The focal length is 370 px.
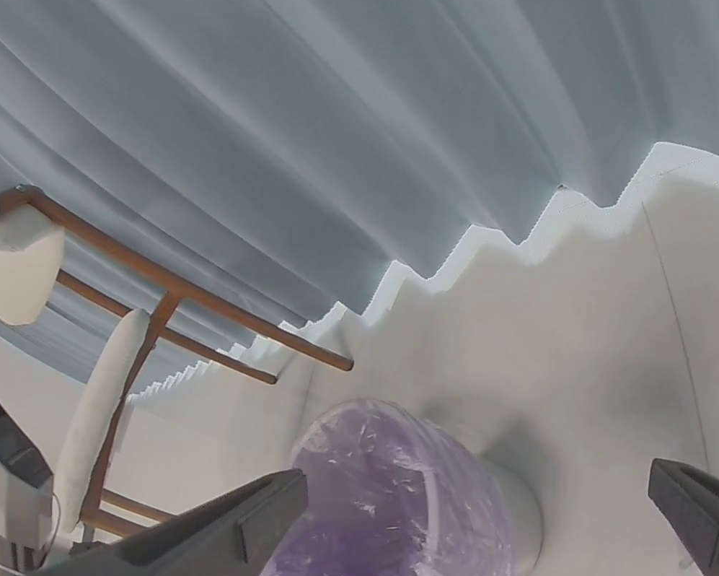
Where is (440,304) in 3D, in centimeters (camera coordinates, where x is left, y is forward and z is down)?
(-15.5, 71.0, 3.1)

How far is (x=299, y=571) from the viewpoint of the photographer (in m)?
0.326

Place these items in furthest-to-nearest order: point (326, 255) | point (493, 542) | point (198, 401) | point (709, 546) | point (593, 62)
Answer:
point (198, 401), point (326, 255), point (593, 62), point (493, 542), point (709, 546)

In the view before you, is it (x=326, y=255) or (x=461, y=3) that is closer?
(x=461, y=3)

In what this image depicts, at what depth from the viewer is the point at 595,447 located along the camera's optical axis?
1.193 feet

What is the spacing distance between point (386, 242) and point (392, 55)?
0.338 m

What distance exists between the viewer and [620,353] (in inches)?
15.48

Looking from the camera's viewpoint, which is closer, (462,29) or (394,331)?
(462,29)

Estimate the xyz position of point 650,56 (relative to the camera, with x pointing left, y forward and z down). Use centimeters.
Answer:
(-36.0, 34.4, -32.0)

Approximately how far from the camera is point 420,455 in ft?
0.860

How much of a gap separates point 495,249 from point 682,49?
1.504 feet

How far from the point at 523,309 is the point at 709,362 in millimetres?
296

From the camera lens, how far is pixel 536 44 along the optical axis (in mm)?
327

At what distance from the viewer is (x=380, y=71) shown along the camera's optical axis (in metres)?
0.413

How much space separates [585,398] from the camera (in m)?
0.404

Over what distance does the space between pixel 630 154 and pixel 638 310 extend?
247 mm

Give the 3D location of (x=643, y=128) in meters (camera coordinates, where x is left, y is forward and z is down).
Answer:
(-0.415, 0.430, -0.255)

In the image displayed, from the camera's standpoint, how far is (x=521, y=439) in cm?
44.7

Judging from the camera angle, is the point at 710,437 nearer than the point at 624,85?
Yes

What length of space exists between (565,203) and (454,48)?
0.337 meters

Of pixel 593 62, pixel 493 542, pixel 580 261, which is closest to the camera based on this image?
pixel 493 542

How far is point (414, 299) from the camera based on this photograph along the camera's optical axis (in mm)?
779

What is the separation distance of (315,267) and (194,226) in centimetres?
26.8
